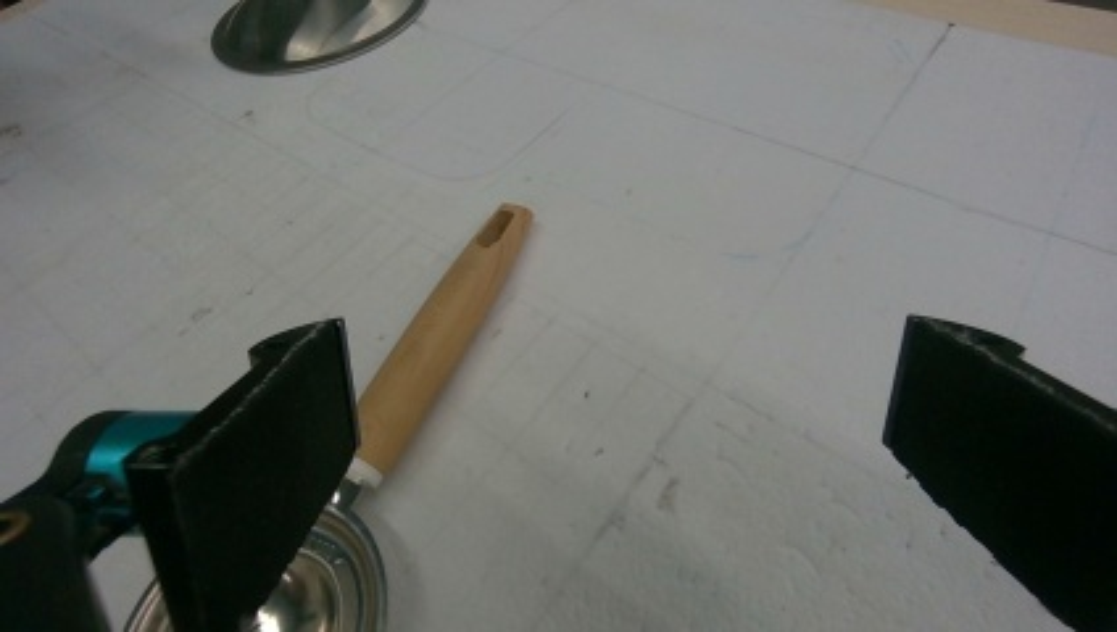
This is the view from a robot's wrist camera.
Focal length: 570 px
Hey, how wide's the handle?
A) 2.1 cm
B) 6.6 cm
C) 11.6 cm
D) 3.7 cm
A
